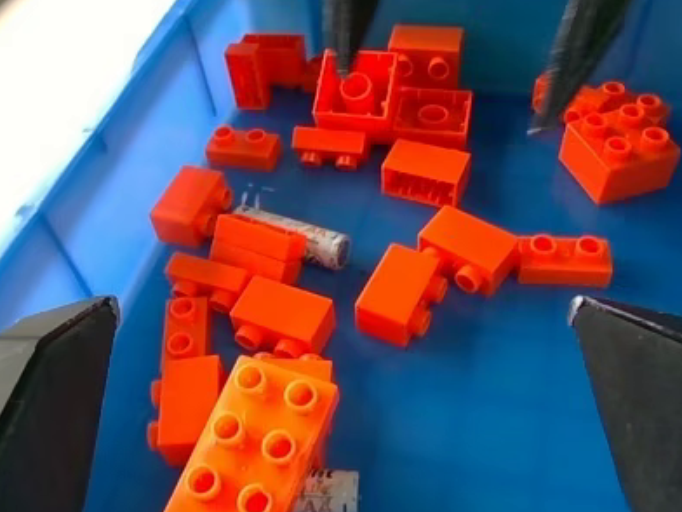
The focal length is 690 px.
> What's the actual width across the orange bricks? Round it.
0.03 m
